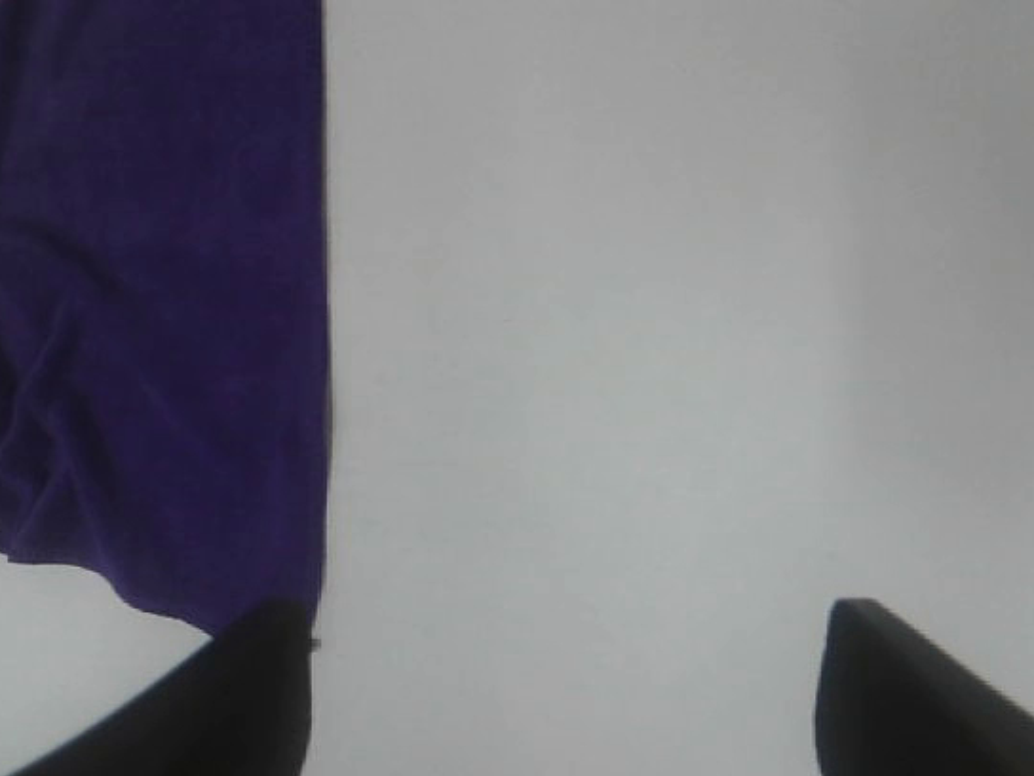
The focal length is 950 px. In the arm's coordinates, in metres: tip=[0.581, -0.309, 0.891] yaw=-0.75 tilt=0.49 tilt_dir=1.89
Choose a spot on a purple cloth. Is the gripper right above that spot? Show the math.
Purple cloth: pixel (143, 303)
Where the gripper would land: (778, 481)
Offset right in the picture ≈ -0.212 m
Offset up in the picture ≈ 0.041 m
Picture right, in the arm's axes = (cos(yaw), sin(yaw)) = (cos(-0.75), sin(-0.75)) = (0.732, -0.682)
Picture up, in the arm's axes = (-sin(yaw), cos(yaw)) = (0.682, 0.732)
Move = offset right × picture right + offset up × picture up = -0.212 × (0.732, -0.682) + 0.041 × (0.682, 0.732) = (-0.127, 0.175) m
Goal = tip + move = (0.581, -0.309) + (-0.127, 0.175) = (0.454, -0.134) m
Length of the move = √((-0.127)² + 0.175²) = 0.216 m
Lined up (within 0.02 m)? 0.216 ≥ 0.02, so no
